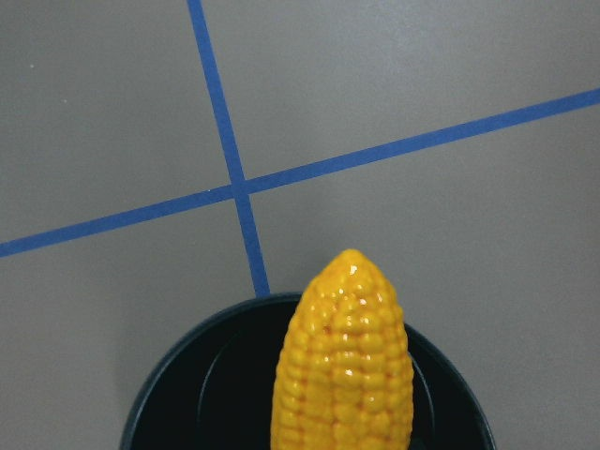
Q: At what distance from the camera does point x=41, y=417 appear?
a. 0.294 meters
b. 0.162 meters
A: a
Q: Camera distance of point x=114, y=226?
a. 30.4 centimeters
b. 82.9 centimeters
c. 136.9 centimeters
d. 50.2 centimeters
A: a
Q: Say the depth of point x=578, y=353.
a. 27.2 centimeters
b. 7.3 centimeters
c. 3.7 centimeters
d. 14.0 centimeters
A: a
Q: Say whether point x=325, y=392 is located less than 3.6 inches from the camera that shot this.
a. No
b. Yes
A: a
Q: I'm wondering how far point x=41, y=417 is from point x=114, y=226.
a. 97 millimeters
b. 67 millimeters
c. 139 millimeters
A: c
